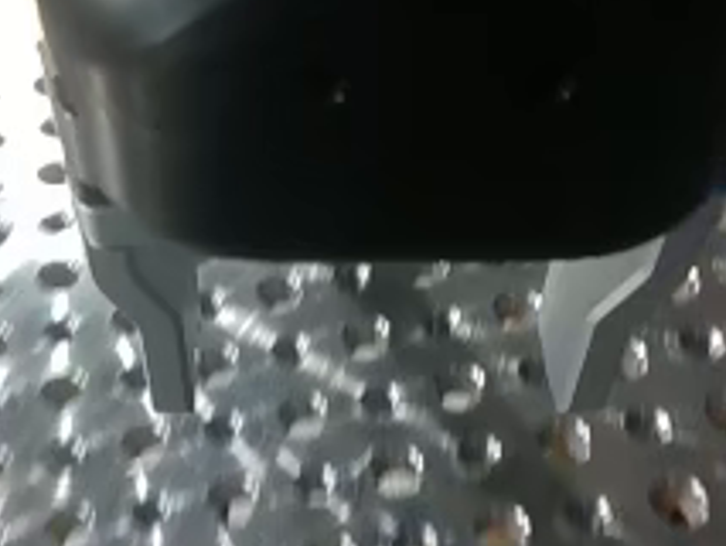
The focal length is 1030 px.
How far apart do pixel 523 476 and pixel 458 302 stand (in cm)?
3.7

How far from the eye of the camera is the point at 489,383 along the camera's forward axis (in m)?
0.184

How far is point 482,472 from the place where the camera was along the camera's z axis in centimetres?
17.3

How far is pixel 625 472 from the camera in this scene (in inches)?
6.78

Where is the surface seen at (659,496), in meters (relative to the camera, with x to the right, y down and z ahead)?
(0.048, 0.036, 0.170)

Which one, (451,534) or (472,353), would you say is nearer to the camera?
(451,534)

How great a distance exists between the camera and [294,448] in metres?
0.178

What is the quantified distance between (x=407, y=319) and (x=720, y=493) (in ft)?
0.200

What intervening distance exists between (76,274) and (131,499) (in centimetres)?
5.2

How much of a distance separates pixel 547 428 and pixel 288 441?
0.045 metres

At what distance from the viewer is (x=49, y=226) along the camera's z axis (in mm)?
212

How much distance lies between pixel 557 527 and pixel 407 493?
0.081 feet

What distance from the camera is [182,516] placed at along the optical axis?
0.172 meters

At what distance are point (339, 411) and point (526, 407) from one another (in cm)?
3.3

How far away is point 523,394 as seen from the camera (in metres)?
0.182

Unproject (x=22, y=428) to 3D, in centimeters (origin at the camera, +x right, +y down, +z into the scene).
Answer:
(-6.2, 2.8, 18.4)

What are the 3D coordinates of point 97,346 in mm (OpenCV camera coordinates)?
(-50, 14, 194)

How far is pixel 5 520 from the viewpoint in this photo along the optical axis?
17.3cm

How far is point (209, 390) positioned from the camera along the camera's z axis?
186mm

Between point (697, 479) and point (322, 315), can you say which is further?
point (322, 315)
